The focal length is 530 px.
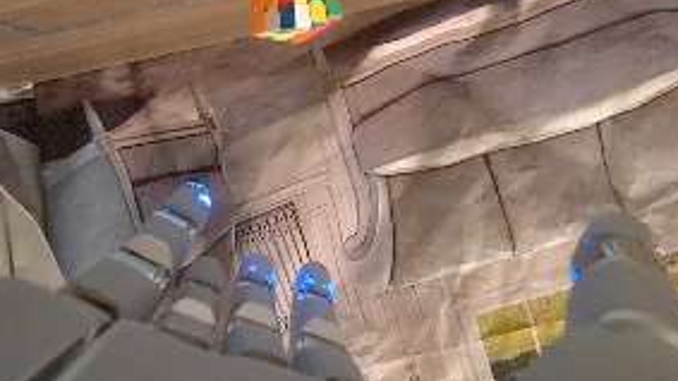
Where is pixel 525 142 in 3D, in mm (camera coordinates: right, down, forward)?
(280, -64, 824)

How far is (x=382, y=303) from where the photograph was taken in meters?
0.845

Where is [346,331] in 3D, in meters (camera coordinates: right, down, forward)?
(0.010, 0.217, 0.861)

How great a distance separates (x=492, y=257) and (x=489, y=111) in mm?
204

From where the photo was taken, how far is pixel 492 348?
2.598 ft

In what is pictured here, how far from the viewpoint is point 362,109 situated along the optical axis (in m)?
0.786

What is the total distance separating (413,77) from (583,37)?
25.3 centimetres

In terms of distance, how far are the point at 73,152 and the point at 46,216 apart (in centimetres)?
9.7

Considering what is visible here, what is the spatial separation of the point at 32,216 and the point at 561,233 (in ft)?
2.521

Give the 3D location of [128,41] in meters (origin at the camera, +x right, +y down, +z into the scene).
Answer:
(-0.261, -0.167, 0.658)

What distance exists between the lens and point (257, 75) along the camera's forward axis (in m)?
0.777

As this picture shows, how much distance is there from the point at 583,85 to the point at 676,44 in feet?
0.437

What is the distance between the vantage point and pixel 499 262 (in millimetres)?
800

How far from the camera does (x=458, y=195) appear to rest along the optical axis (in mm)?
818

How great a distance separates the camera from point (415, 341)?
32.46 inches

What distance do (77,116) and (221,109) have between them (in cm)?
22.5

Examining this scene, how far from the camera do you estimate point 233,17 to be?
649mm

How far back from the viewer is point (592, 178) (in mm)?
835
